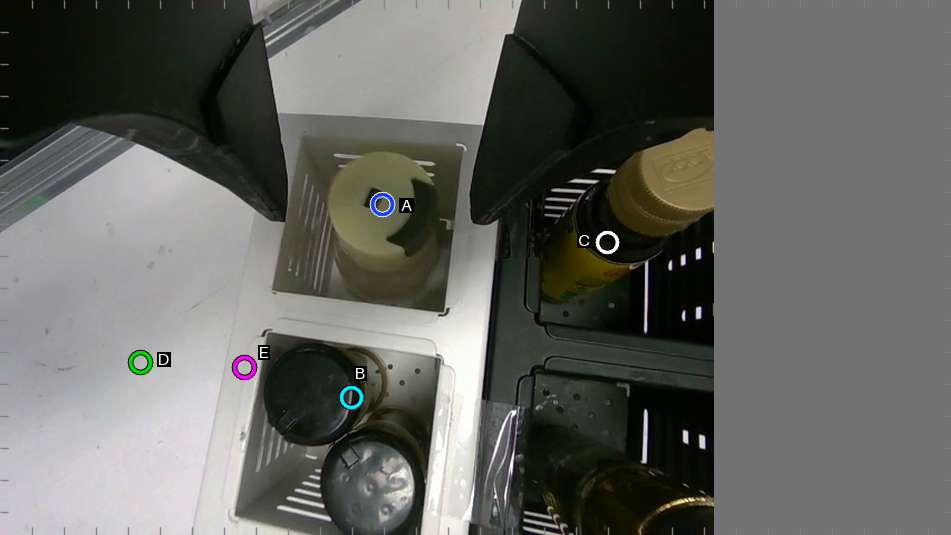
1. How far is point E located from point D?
About 0.193 meters apart.
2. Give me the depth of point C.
Approximately 0.168 meters.
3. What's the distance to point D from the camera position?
Around 0.331 meters.
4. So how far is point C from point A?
0.089 meters
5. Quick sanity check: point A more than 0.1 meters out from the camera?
Yes
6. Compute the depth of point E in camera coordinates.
Depth: 0.184 meters.
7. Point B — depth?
Maybe 0.176 meters.
